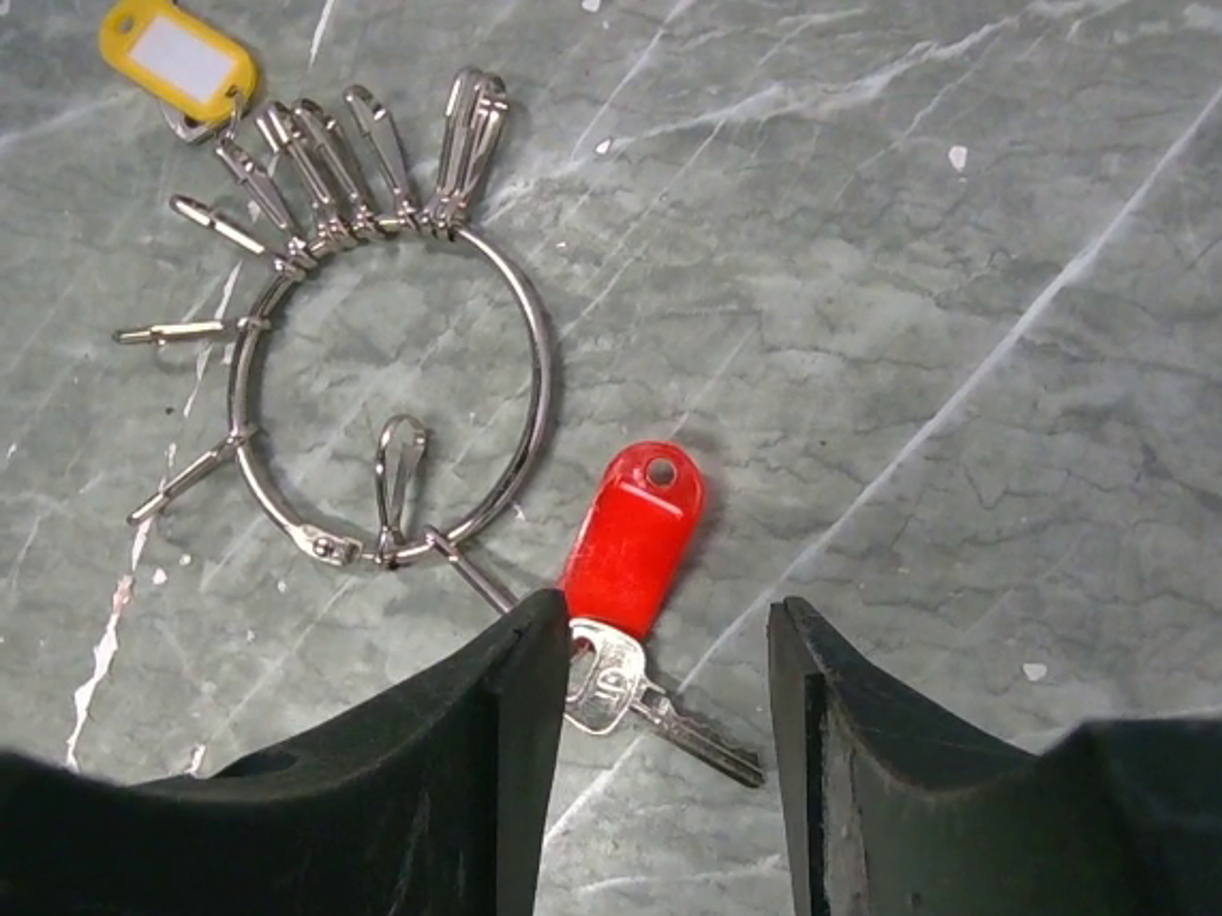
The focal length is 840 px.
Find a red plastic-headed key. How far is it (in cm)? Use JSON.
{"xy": [630, 546], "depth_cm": 17.7}
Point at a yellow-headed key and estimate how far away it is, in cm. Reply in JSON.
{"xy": [155, 43], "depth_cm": 21.5}
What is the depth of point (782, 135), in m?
0.18
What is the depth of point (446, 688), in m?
0.10
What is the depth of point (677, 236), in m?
0.19
